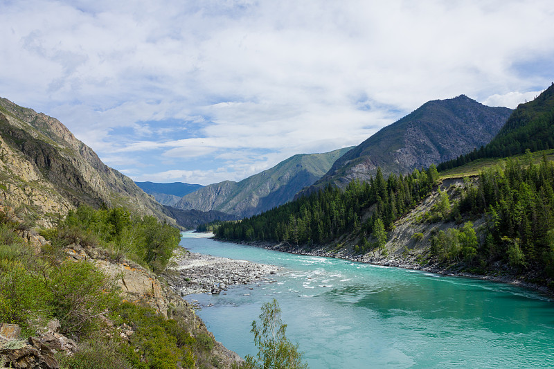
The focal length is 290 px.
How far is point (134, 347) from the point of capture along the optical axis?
13.3 metres

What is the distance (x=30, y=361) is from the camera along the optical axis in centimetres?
727

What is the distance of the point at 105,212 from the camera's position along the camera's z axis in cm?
4888

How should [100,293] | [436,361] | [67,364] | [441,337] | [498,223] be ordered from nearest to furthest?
1. [67,364]
2. [100,293]
3. [436,361]
4. [441,337]
5. [498,223]

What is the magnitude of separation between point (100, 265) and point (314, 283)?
42.8 m

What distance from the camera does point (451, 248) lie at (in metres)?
62.2

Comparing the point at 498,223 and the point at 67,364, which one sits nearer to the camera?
the point at 67,364

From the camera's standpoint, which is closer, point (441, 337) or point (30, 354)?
point (30, 354)

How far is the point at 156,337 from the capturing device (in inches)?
594

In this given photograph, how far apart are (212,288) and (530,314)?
43480 millimetres

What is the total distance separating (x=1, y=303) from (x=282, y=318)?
99.4 feet

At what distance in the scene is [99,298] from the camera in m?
13.1

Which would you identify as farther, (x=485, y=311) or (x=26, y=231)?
(x=485, y=311)

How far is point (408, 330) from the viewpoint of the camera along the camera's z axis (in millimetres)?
30875

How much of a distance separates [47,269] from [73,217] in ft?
154

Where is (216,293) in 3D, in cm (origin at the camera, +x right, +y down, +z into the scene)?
(-983, 1763, 4766)

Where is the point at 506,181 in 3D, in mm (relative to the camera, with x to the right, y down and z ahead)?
(50346, -607, 64438)

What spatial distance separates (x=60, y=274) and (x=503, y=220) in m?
69.7

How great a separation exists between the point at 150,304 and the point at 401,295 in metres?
38.1

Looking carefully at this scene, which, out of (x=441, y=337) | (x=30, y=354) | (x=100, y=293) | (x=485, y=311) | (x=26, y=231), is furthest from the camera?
(x=485, y=311)

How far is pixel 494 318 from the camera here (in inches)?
1325

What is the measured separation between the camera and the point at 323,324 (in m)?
33.4

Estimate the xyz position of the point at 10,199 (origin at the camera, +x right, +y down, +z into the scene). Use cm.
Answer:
(-7142, 390, 7881)
